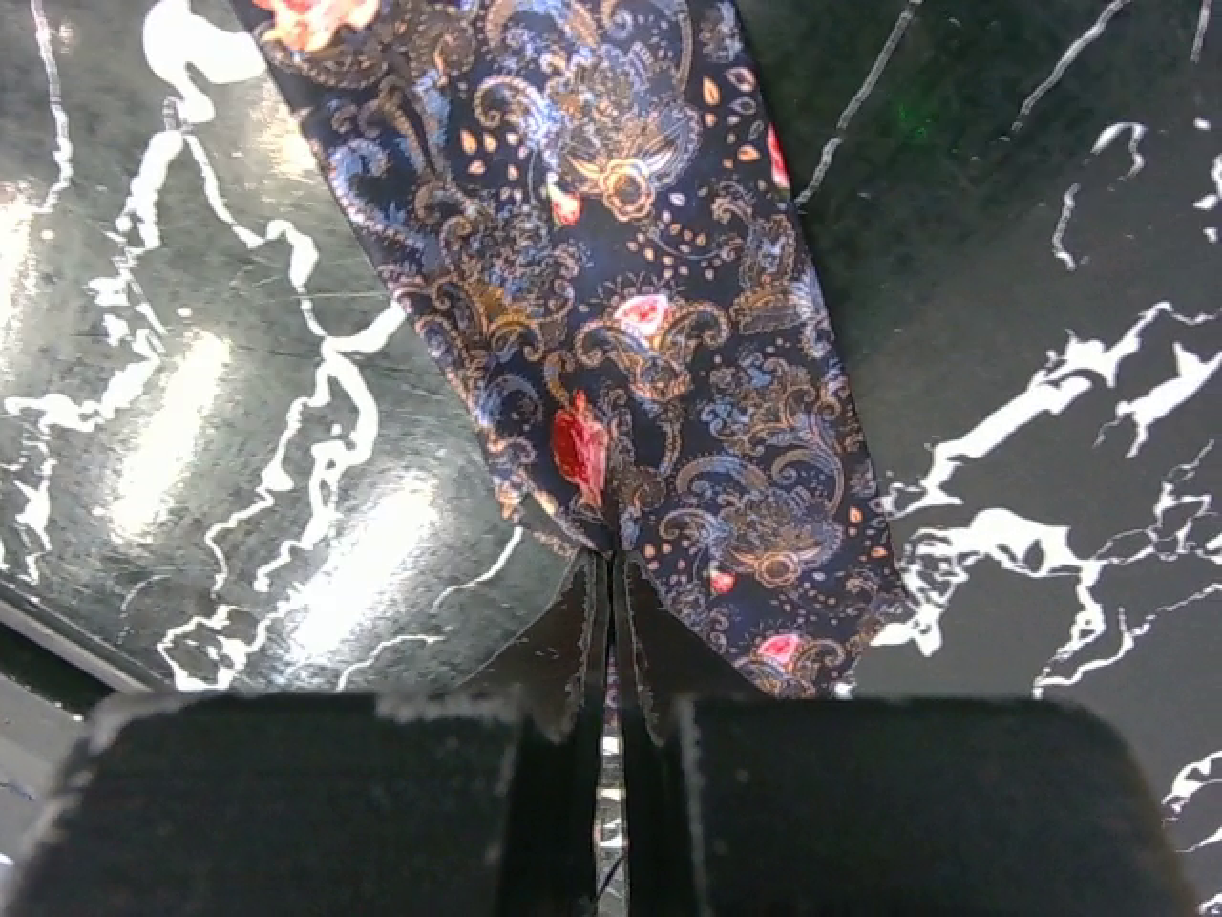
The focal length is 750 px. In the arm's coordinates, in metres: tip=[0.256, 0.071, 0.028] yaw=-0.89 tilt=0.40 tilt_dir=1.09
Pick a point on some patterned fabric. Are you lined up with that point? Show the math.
Patterned fabric: pixel (558, 176)
Going straight down, the gripper lands at: (626, 507)
Offset right in the image ≈ -0.010 m
Offset up in the image ≈ 0.071 m
Image right, in the arm's axes = (cos(yaw), sin(yaw)) = (cos(-0.89), sin(-0.89)) = (0.629, -0.777)
Image up, in the arm's axes = (-sin(yaw), cos(yaw)) = (0.777, 0.629)
Move = offset right × image right + offset up × image up = -0.010 × (0.629, -0.777) + 0.071 × (0.777, 0.629) = (0.049, 0.052) m
New position = tip + move = (0.256, 0.071) + (0.049, 0.052) = (0.305, 0.123) m
Distance to move = √(0.049² + 0.052²) = 0.071 m
Lined up (within 0.02 m)? 0.071 ≥ 0.02, so no
